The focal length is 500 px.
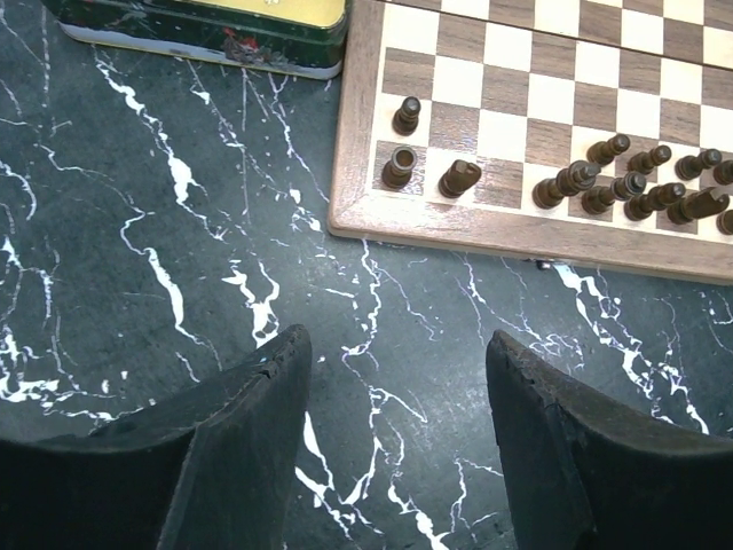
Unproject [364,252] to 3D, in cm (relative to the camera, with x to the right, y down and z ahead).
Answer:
(0.0, -1.4, 31.0)

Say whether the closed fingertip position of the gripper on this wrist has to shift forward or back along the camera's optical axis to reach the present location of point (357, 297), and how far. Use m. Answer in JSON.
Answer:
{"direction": "forward", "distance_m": 0.158}

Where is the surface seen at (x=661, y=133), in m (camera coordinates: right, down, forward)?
(0.194, -0.093, 0.310)

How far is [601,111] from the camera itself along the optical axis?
30.8cm

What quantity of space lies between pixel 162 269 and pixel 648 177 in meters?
0.308

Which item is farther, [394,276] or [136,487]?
[394,276]

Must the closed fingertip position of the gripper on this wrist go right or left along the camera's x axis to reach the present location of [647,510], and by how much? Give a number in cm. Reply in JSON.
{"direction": "right", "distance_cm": 2.1}

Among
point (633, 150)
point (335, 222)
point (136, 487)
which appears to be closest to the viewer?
point (136, 487)

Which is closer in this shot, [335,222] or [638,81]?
[335,222]

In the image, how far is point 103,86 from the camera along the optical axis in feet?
1.010

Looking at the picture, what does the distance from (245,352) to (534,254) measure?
0.184m

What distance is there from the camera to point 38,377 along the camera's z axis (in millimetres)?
287

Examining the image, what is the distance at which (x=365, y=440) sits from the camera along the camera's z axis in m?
0.298

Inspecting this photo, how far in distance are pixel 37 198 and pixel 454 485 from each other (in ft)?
0.978

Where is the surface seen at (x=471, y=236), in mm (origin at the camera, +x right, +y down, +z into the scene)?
(63, -23, 292)

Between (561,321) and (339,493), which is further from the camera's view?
(561,321)

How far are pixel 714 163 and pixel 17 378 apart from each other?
1.390 ft

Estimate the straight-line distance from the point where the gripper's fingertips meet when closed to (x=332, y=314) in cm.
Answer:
15.8

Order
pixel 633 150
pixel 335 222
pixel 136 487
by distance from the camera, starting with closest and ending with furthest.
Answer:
pixel 136 487 → pixel 335 222 → pixel 633 150

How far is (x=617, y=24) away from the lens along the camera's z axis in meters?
0.315

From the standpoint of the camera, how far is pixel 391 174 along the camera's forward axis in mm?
280

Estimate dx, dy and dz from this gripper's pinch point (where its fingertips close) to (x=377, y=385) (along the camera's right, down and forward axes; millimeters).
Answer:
(-2, 48, 153)

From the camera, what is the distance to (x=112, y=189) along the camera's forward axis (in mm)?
302

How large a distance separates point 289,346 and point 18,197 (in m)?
0.256

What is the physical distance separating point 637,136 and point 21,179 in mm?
375

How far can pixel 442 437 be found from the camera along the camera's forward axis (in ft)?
0.991

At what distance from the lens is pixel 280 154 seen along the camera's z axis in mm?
313
